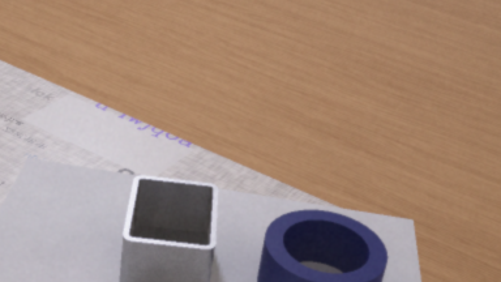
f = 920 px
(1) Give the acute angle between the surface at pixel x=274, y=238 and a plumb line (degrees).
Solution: 90 deg
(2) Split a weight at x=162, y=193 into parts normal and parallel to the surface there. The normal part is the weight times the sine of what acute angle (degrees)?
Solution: 0 deg
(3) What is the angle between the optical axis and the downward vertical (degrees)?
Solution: 60 deg
